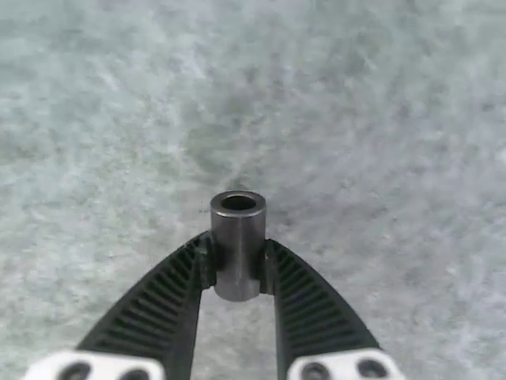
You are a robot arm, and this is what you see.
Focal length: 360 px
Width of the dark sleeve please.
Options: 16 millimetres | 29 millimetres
16 millimetres

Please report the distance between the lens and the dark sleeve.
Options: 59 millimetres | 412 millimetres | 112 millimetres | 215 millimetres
112 millimetres

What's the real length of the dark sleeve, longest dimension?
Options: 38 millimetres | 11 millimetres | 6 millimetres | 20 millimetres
38 millimetres

